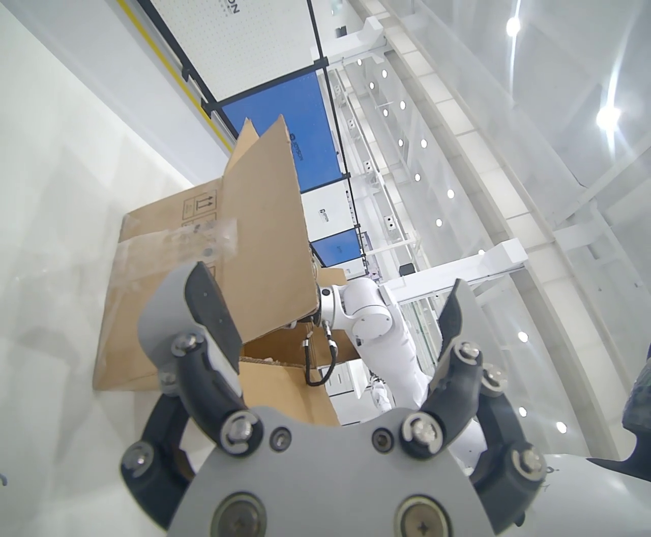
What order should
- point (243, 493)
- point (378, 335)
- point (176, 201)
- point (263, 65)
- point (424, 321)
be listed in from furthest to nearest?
point (424, 321) → point (263, 65) → point (378, 335) → point (176, 201) → point (243, 493)

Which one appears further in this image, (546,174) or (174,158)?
(546,174)

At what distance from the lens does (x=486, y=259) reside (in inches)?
175.34

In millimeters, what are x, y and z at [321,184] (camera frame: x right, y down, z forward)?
(-132, -1150, 3324)

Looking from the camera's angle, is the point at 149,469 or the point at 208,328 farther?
the point at 208,328

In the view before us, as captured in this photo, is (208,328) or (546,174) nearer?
(208,328)

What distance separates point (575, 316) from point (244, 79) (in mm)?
5628

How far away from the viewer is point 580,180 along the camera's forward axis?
3.387 metres

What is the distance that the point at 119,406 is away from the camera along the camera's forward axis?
0.259 meters

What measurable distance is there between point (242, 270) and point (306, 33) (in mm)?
2430

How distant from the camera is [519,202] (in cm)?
432.6

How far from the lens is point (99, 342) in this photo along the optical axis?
0.257 m

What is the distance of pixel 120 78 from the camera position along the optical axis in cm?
123.7

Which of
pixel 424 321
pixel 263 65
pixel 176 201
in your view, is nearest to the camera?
pixel 176 201

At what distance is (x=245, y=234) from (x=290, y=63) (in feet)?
7.944

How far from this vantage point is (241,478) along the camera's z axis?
52 mm

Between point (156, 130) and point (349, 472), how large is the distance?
1981 mm

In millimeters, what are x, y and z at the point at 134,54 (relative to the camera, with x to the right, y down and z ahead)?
(-1247, -1350, 1394)

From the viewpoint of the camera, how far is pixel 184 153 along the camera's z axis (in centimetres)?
167.5

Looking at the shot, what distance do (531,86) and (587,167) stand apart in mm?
1565

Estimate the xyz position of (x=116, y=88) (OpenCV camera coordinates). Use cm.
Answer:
(-115.5, -96.7, 119.8)

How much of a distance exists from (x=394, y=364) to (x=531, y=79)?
17.589ft

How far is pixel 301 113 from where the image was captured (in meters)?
2.382
